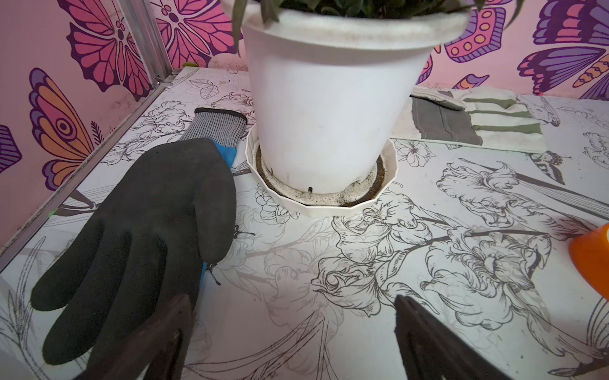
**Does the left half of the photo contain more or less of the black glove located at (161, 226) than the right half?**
more

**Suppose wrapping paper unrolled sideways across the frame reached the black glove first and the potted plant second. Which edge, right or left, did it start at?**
left

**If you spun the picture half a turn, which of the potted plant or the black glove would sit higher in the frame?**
the black glove

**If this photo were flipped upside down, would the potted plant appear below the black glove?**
yes

